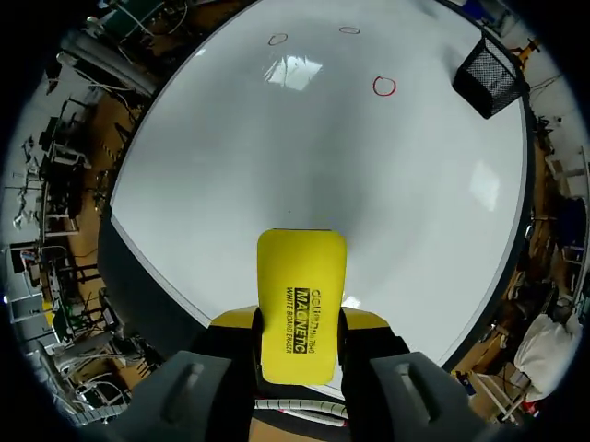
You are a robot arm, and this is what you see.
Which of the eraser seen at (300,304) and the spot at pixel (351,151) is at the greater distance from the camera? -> spot at pixel (351,151)
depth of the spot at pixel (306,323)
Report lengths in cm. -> 9.1
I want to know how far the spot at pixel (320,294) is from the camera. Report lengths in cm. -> 9.3
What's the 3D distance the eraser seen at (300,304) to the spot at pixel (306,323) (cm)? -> 1.1
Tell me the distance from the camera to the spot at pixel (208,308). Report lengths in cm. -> 19.9
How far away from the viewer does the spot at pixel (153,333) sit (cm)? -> 22.0
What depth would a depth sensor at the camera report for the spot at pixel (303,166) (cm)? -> 18.1
